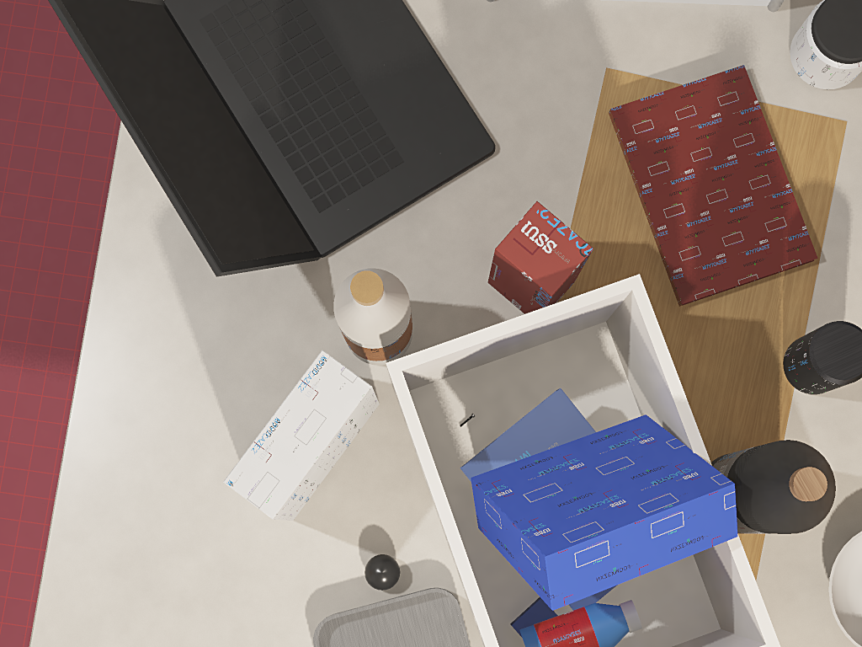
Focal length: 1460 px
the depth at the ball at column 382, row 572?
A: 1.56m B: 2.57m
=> A
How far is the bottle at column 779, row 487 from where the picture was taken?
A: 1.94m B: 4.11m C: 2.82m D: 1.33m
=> D
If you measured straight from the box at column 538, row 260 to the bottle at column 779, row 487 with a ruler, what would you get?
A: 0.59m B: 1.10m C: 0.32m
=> C
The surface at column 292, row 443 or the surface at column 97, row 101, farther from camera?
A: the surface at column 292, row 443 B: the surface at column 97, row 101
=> B
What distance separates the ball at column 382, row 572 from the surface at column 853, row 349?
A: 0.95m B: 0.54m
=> B
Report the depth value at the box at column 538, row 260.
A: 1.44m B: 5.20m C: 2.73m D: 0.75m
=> A
